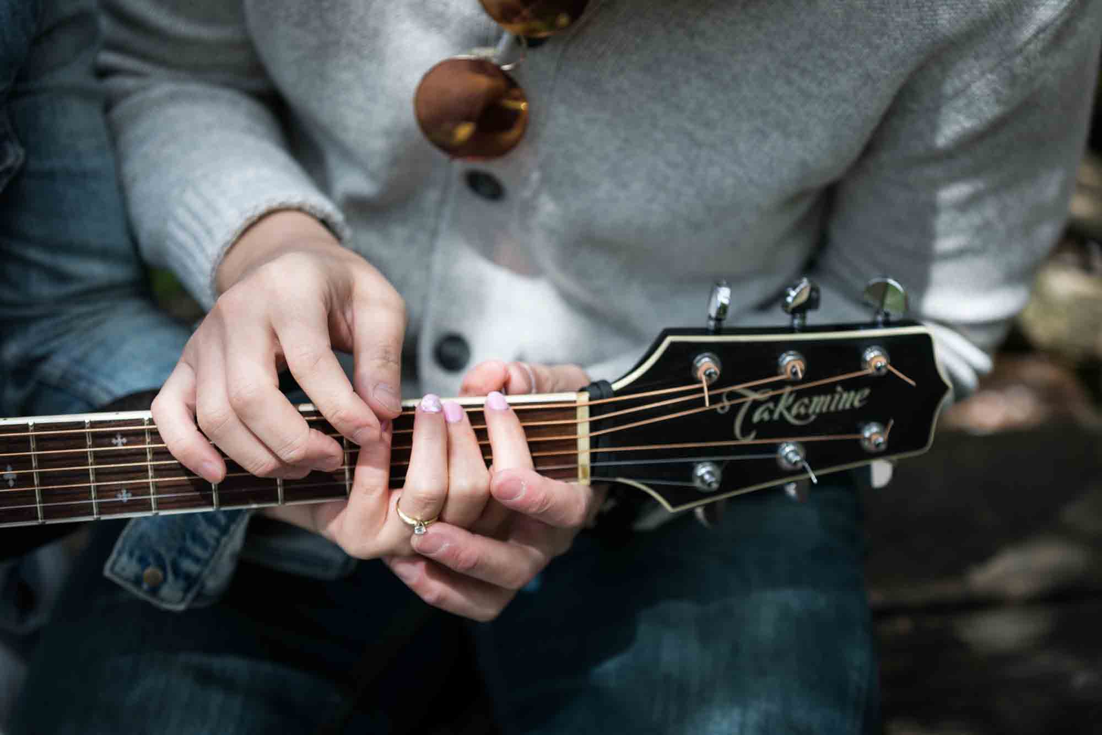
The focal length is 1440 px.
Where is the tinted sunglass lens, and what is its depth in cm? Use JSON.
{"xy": [470, 108], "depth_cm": 72.0}
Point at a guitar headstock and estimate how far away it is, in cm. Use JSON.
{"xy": [767, 407], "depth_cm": 70.0}
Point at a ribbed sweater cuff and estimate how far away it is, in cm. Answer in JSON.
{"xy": [230, 219], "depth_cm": 75.2}
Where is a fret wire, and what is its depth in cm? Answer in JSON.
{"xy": [35, 472], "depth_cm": 67.1}
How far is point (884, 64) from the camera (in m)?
0.704
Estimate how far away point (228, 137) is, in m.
0.800
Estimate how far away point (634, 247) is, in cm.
79.0
